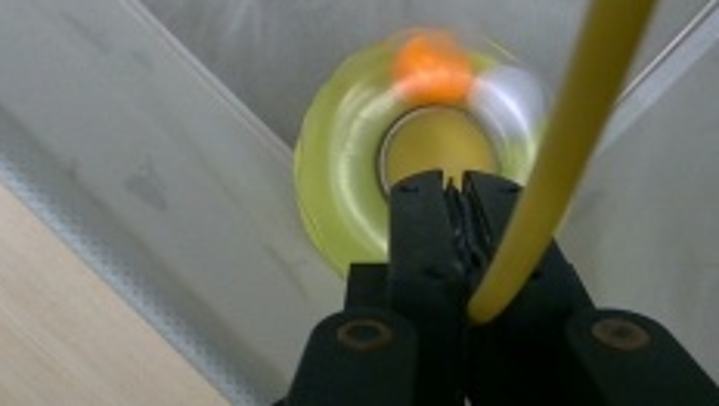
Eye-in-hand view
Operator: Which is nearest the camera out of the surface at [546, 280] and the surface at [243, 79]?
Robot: The nearer one is the surface at [546, 280].
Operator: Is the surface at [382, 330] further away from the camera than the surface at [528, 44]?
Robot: No.
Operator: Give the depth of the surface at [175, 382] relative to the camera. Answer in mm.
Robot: Estimated at 317 mm.
